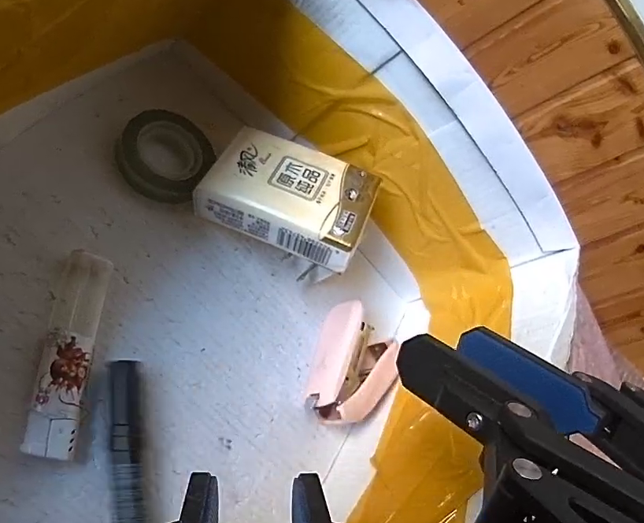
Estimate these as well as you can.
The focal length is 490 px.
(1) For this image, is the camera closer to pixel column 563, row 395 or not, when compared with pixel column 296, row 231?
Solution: Yes.
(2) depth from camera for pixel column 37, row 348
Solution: 6.1 inches.
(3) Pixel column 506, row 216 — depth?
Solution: 9.5 inches.
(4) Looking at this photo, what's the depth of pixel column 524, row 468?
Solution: 3.4 inches.
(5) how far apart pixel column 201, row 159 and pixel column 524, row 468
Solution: 7.7 inches.
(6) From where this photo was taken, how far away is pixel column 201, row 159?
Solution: 9.0 inches.
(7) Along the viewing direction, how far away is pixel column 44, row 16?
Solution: 5.0 inches.
